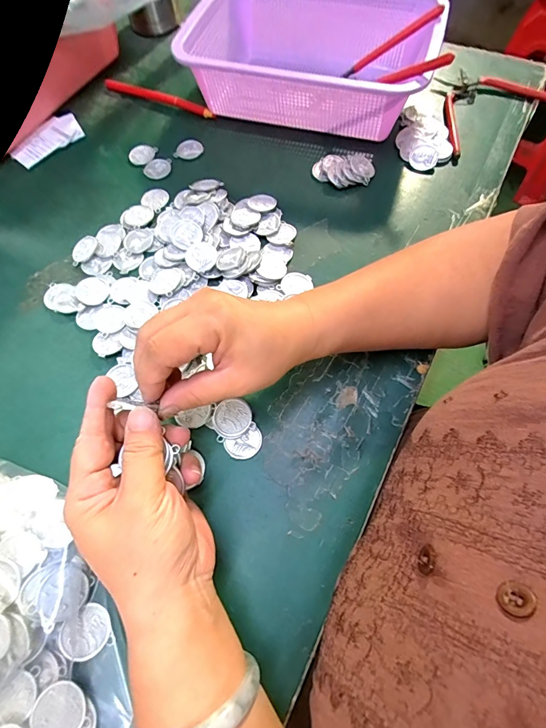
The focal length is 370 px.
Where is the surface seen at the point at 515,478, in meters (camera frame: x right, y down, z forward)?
(0.110, 0.052, 0.168)

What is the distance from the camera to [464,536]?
0.168 m

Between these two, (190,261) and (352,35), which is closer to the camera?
(190,261)

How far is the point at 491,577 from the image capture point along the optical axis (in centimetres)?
15.2

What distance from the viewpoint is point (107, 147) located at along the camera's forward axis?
43.7 cm

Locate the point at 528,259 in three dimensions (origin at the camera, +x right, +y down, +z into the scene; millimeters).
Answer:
(169, -69, 245)

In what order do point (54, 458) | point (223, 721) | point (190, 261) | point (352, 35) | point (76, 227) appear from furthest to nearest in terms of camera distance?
1. point (352, 35)
2. point (76, 227)
3. point (190, 261)
4. point (54, 458)
5. point (223, 721)

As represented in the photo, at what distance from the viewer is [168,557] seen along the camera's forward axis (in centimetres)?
18.4

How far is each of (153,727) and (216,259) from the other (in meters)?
0.319

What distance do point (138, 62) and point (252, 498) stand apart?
1.906ft

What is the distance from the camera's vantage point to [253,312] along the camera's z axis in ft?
0.732

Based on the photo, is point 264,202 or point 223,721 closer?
point 223,721

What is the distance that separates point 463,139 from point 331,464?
38.9 cm

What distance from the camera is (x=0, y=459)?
11.31 inches

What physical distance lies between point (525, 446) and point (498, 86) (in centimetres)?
48.5

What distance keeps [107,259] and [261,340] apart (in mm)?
228

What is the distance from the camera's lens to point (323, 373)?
308mm

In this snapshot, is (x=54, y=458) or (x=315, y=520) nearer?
(x=315, y=520)

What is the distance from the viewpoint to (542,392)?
0.591 feet

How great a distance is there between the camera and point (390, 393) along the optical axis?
0.980 feet

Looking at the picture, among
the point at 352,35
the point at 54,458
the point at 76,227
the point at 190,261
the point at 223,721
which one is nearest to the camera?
the point at 223,721

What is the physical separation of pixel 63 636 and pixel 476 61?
0.719 meters

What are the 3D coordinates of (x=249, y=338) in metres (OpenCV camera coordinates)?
(-0.014, -0.015, 0.218)
